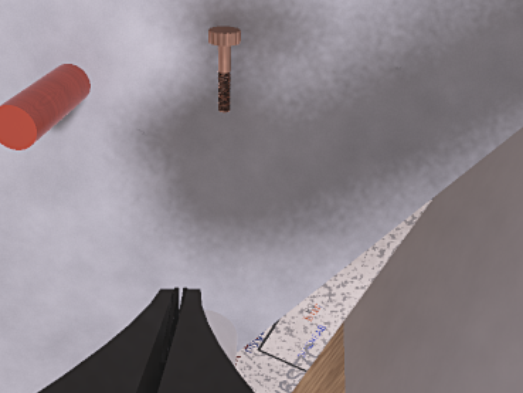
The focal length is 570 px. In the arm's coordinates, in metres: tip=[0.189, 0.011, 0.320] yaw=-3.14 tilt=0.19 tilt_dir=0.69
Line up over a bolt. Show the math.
Bolt: pixel (224, 61)
Going straight down, the gripper lands at: (284, 14)
Error right in the picture ≈ -0.033 m
Error up in the picture ≈ -0.027 m
Picture right, in the arm's axes = (cos(yaw), sin(yaw)) = (cos(-3.14), sin(-3.14)) = (-1.000, -0.002)
Picture up, in the arm's axes = (-sin(yaw), cos(yaw)) = (0.002, -1.000)
Move = error right × picture right + error up × picture up = -0.033 × (-1.000, -0.002) + (-0.027) × (0.002, -1.000) = (0.033, 0.027) m
Target = tip + move = (0.189, 0.011) + (0.033, 0.027) = (0.222, 0.038) m
Distance to move = √(0.033² + 0.027²) = 0.043 m
Lined up before moving (within 0.02 m)? 0.043 ≥ 0.02, so no
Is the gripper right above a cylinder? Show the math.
Cylinder: pixel (38, 107)
Going straight down, the gripper lands at: (284, 14)
Error right in the picture ≈ -0.127 m
Error up in the picture ≈ -0.044 m
Picture right, in the arm's axes = (cos(yaw), sin(yaw)) = (cos(-3.14), sin(-3.14)) = (-1.000, -0.002)
Picture up, in the arm's axes = (-sin(yaw), cos(yaw)) = (0.002, -1.000)
Move = error right × picture right + error up × picture up = -0.127 × (-1.000, -0.002) + (-0.044) × (0.002, -1.000) = (0.127, 0.044) m
Target = tip + move = (0.189, 0.011) + (0.127, 0.044) = (0.316, 0.055) m
Distance to move = √(0.127² + 0.044²) = 0.134 m
Lined up (within 0.02 m)? 0.134 ≥ 0.02, so no
